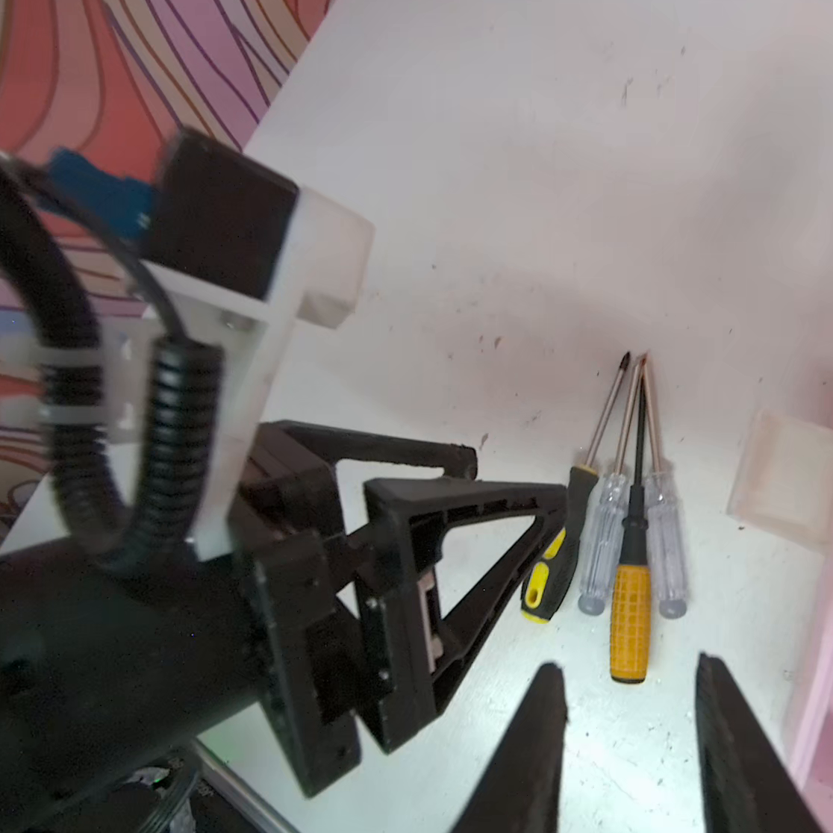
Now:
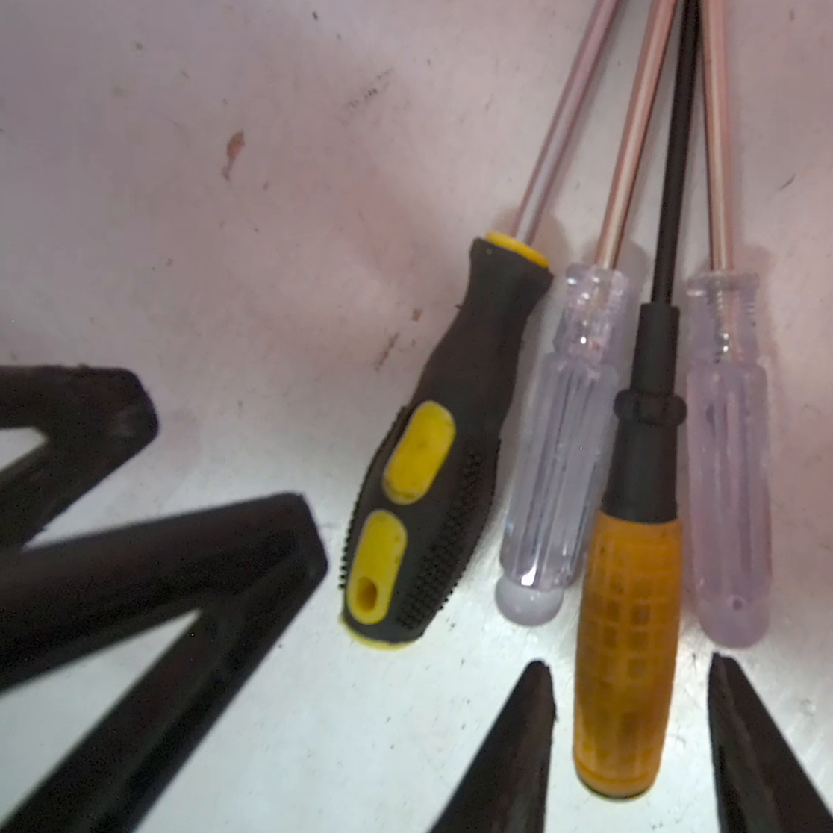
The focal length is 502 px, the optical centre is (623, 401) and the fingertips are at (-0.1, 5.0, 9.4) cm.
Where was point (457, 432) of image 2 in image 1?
[566, 534]
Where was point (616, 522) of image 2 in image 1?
[624, 565]
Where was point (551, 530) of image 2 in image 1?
[600, 575]
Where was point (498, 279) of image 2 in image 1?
[579, 479]
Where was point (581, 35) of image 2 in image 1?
[607, 396]
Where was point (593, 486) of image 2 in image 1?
[615, 557]
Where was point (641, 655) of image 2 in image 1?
[635, 615]
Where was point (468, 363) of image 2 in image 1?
[569, 510]
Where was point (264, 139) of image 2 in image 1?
[495, 435]
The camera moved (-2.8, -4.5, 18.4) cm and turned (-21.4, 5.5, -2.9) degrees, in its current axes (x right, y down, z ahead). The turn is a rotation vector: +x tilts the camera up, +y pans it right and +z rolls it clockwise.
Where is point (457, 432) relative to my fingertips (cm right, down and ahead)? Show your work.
Match in image 1: (566, 534)
Lens distortion: small, but non-square pixels can throw off triangulation
Depth by eye ≈ 10.0 cm
Right of the camera = (x − centre x) × depth / focal length = (457 − 623) × 10.0 / 502 = -3.3 cm
Down from the camera = (y − centre y) × depth / focal length = (432 − 401) × 10.0 / 502 = 0.6 cm
Offset = (right, down, depth) − fingertips = (-3.3, 0.6, 10.0) − (-0.1, 5.0, 9.4) = (-3.2, -4.4, 0.6) cm
Between the fingers? no
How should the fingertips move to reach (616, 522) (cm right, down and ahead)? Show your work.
Match in image 1: (624, 565)
Lens distortion: small, but non-square pixels can throw off triangulation
Depth by eye ≈ 10.5 cm
Right of the camera = (x − centre x) × depth / focal length = (616 − 623) × 10.5 / 502 = -0.1 cm
Down from the camera = (y − centre y) × depth / focal length = (522 − 401) × 10.5 / 502 = 2.5 cm
Offset = (right, down, depth) − fingertips = (-0.1, 2.5, 10.5) − (-0.1, 5.0, 9.4) = (0.0, -2.5, 1.1) cm
Between the fingers? no
